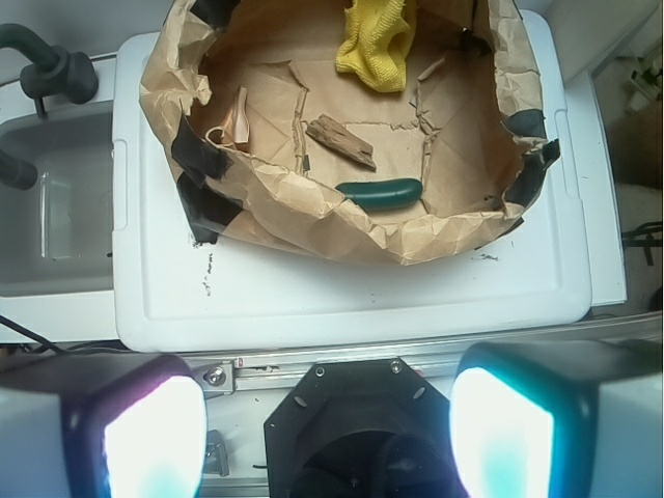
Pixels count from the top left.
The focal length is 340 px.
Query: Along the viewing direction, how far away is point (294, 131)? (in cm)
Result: 29.3 centimeters
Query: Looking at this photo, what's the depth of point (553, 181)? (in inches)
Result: 11.6 inches
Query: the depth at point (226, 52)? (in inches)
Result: 11.6 inches
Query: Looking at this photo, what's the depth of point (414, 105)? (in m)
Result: 0.297 meters
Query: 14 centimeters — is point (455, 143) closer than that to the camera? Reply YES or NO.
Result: NO
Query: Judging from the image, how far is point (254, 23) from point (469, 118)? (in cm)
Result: 20.0 centimeters
